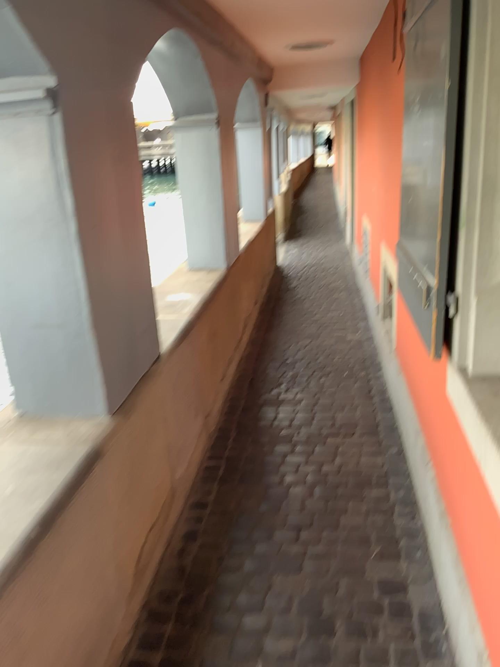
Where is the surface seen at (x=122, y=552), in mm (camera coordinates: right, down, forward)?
(-383, 685, 1686)

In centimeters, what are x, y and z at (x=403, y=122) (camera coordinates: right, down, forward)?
(58, -76, 208)

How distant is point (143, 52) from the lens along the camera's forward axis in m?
2.01

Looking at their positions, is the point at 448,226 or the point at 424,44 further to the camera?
the point at 424,44

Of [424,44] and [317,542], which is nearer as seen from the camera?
[424,44]

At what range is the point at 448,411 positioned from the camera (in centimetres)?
177

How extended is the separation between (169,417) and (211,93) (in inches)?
82.0

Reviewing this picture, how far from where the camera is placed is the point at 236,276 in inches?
164

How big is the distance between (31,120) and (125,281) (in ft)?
1.94

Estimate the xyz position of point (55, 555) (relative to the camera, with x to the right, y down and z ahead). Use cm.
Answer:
(-44, 52, 126)

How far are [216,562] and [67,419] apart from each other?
0.80 metres

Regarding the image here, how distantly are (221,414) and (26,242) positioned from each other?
181cm

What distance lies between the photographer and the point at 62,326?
1671 millimetres

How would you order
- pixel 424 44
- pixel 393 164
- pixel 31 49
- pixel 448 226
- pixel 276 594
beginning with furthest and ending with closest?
pixel 393 164
pixel 276 594
pixel 424 44
pixel 448 226
pixel 31 49

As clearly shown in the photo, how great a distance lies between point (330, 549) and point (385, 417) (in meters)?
1.11

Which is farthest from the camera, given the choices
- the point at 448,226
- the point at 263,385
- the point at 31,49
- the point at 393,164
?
the point at 393,164

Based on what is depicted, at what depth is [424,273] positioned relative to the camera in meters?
2.03

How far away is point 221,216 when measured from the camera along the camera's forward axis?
11.8 ft

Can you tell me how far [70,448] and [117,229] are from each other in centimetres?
71

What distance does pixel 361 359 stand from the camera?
386 centimetres

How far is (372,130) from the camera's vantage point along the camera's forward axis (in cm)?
430

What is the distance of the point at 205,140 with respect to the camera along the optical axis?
3.50 meters

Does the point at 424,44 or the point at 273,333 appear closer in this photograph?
the point at 424,44
